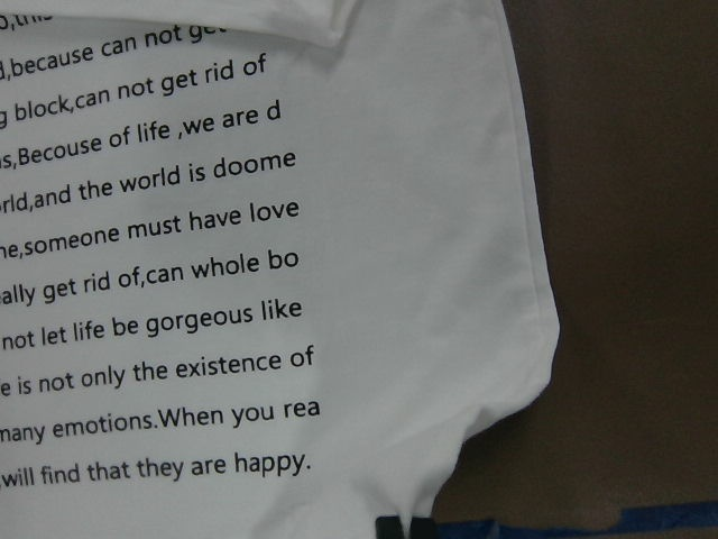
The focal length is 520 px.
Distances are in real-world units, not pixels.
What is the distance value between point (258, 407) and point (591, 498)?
5.78 inches

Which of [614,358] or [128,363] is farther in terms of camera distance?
[128,363]

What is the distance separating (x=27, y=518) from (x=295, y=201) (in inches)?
8.01

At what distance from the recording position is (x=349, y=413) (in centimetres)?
22.8

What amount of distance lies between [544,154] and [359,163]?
0.079m

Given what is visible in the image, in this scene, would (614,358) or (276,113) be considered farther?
(276,113)

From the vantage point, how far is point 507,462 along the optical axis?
0.720 ft

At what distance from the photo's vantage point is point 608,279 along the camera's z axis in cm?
21.5

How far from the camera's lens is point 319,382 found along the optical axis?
0.758 feet

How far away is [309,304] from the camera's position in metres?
0.232

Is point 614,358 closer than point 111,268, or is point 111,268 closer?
point 614,358

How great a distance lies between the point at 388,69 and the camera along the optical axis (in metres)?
0.228

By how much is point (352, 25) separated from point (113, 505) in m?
0.248

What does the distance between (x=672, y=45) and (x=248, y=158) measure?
0.187 metres

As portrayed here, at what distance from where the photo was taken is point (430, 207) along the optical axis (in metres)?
0.225

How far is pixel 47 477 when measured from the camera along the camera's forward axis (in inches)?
9.87

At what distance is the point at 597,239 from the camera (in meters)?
0.216

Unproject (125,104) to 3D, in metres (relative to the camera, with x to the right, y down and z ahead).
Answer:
(-0.112, -0.078, 0.248)

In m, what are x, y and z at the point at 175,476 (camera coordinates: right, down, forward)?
(-0.086, 0.097, 0.240)

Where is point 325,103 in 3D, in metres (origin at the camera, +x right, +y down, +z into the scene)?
(-0.015, -0.073, 0.232)

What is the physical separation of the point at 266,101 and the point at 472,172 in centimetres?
9.9
